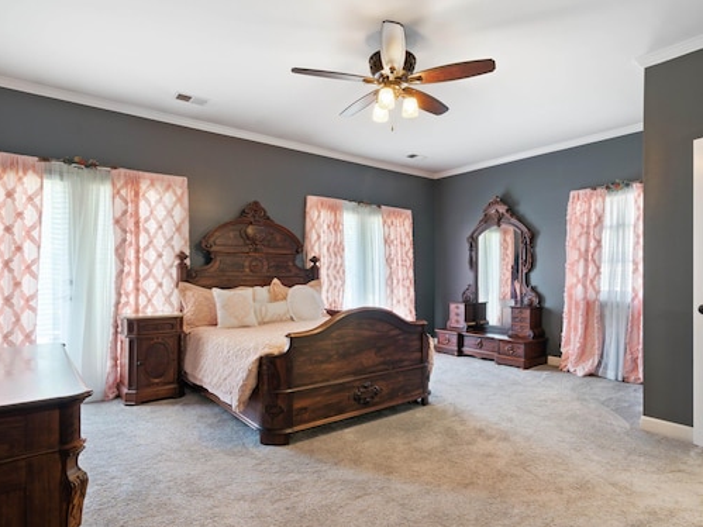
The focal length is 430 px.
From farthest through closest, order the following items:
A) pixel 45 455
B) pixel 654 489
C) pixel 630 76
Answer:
pixel 630 76
pixel 654 489
pixel 45 455

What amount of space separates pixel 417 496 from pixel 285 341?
1.53 metres

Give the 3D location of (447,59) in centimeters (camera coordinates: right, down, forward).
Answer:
(74, -155, 325)

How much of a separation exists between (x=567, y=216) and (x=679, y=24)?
274cm

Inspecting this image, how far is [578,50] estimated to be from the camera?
10.0 ft

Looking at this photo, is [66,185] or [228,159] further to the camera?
[228,159]

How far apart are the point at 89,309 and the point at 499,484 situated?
3768 mm

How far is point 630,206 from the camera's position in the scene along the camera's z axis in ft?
14.9

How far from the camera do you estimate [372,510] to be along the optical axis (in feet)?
6.83

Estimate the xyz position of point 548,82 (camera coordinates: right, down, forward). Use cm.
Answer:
(169, -154, 358)

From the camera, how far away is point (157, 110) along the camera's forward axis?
14.7ft

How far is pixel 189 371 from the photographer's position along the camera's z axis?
4072mm

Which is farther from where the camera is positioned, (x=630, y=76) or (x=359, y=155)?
(x=359, y=155)

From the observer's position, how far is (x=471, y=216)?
6.43 m

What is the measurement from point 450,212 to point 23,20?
541 centimetres

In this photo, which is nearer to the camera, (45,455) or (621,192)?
(45,455)

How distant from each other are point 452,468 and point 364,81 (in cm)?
248

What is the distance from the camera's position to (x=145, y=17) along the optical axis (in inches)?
112

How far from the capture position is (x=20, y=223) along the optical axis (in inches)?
150

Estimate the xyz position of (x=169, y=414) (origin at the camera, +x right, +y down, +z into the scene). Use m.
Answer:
(-1.52, 1.28, 3.64)

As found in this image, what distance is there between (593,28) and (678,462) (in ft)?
9.29

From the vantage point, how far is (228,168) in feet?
16.4

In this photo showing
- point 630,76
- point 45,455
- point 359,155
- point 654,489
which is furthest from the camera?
point 359,155
